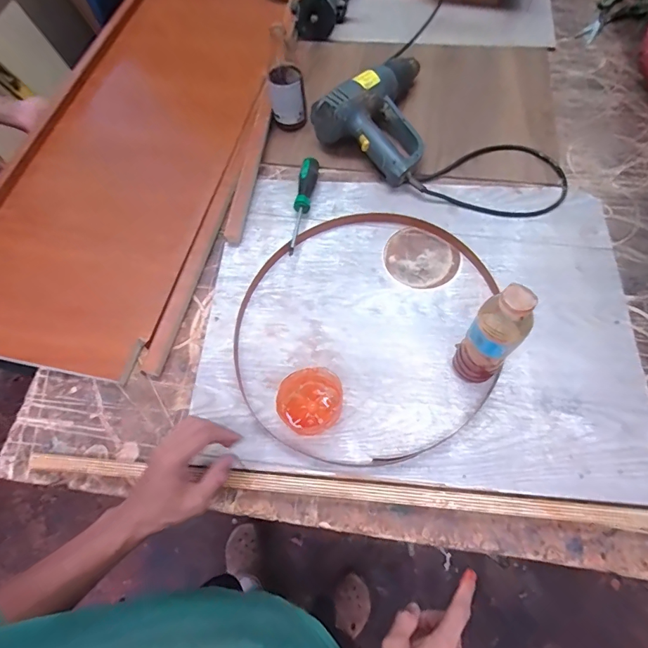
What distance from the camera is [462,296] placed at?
1.993ft

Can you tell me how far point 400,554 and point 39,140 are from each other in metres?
1.333

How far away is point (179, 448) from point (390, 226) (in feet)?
1.498

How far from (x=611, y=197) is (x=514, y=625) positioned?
111.5cm

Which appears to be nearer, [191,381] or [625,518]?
[625,518]

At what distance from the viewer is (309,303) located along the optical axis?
62.2 cm

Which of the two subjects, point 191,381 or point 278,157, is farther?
point 278,157

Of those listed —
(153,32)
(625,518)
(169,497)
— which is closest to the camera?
(169,497)

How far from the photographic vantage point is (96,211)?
0.718m

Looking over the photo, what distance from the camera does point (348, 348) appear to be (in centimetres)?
58.6

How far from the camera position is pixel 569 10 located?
878 mm

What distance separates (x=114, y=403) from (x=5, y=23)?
1.619 metres

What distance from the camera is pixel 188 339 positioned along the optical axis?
615 mm

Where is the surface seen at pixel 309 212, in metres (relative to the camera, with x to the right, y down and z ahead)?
(-0.024, -0.184, 0.681)

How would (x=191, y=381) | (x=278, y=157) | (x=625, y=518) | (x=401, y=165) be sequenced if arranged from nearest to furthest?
1. (x=625, y=518)
2. (x=191, y=381)
3. (x=401, y=165)
4. (x=278, y=157)

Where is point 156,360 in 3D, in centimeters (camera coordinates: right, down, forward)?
(-23.7, 5.1, 58.3)

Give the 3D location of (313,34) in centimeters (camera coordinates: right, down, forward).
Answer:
(-2.2, -61.4, 87.4)

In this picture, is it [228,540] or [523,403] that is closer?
[523,403]

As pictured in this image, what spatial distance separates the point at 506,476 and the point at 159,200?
661mm

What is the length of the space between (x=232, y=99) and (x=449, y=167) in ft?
1.361

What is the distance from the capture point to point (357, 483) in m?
0.501

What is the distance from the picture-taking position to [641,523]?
45.7 centimetres

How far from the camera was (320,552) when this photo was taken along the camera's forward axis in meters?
1.212
